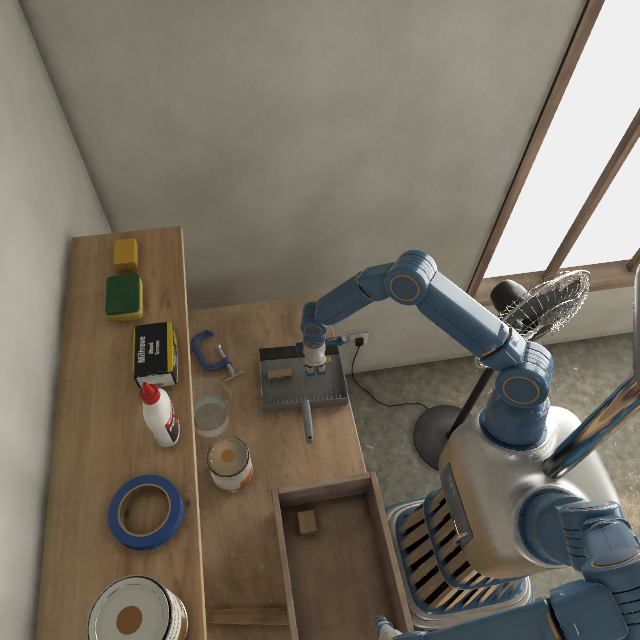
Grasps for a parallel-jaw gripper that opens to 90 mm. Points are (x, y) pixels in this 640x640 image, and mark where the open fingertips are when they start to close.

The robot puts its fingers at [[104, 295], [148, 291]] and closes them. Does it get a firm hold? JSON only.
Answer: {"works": true}

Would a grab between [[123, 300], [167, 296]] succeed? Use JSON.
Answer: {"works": false, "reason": "finger_hits_object"}

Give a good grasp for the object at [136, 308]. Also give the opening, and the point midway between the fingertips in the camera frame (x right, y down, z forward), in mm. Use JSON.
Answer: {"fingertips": [[104, 301], [148, 298]], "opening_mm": 86, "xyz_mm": [-392, -40, 1115]}

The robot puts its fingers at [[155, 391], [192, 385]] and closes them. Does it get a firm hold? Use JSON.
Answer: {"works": false, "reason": "finger_hits_object"}

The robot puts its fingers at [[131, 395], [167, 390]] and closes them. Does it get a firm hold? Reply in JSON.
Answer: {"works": true}

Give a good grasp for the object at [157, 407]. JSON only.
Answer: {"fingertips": [[137, 403], [162, 385]]}

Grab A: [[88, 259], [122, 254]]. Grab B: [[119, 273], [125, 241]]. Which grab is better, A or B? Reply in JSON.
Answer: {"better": "B", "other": "finger_hits_object"}

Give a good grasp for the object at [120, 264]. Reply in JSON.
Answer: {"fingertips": [[111, 258], [143, 255]]}

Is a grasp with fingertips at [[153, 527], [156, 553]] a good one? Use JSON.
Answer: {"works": true}

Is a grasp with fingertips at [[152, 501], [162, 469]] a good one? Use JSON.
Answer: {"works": true}

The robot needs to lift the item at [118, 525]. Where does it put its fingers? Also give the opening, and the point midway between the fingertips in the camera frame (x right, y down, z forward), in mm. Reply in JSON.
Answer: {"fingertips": [[160, 501], [180, 483]], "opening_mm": 42, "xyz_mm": [-246, 283, 902]}

